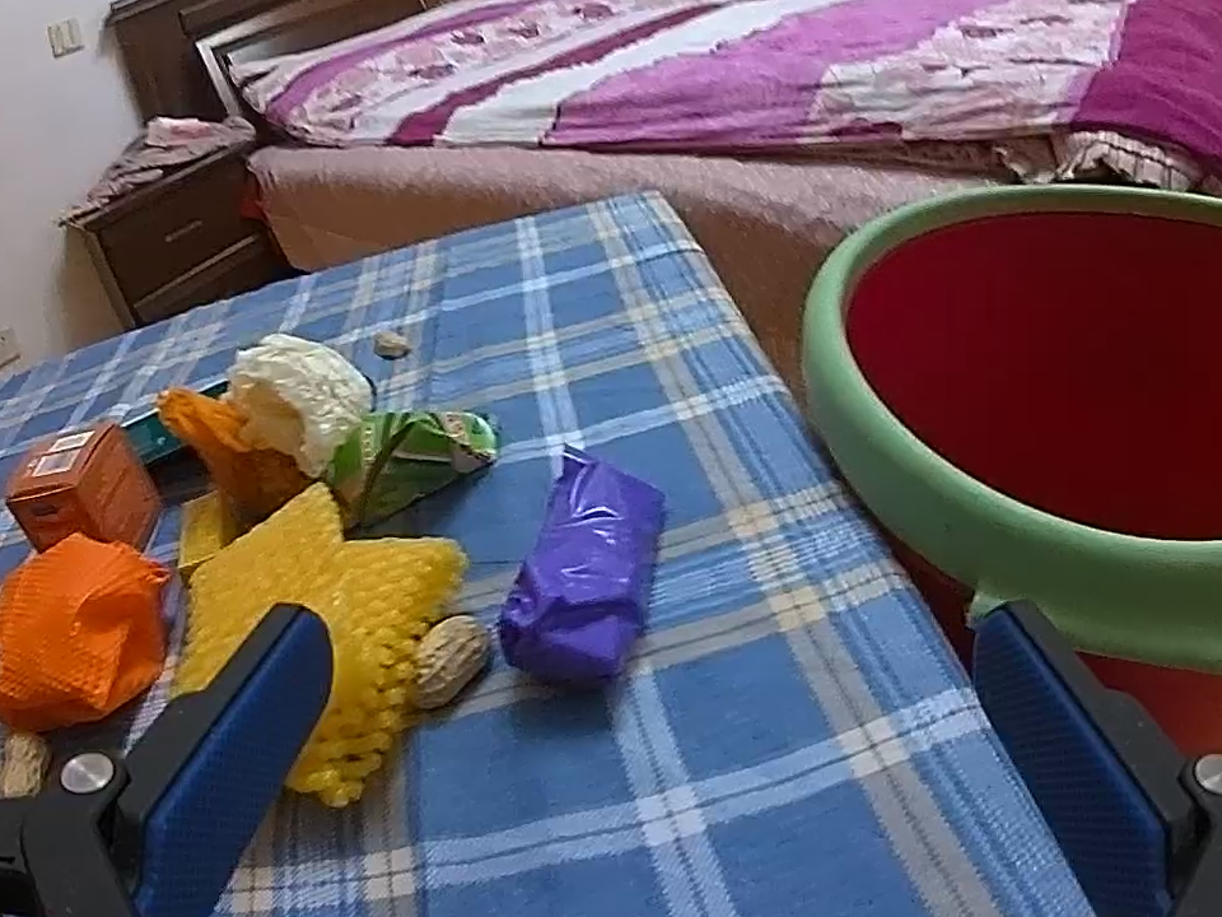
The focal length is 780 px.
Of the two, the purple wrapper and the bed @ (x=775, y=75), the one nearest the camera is the purple wrapper.
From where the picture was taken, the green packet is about 10 in away.
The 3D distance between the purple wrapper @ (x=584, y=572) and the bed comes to 31 in.
